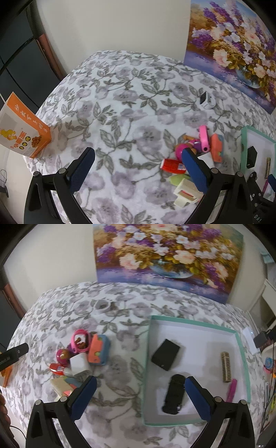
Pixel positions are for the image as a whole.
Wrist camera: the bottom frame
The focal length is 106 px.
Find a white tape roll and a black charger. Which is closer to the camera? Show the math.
White tape roll: at (102, 304), depth: about 30.8 cm
Black charger: at (165, 354), depth: about 19.7 cm
Compare the depths: 19.7 < 30.8
Answer: black charger
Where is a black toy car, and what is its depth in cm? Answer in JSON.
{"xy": [174, 393], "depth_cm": 16.4}
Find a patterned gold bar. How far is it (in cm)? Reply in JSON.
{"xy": [226, 366], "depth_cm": 19.4}
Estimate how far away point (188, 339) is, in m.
0.245
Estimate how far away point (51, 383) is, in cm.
14.6
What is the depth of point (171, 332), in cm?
25.5
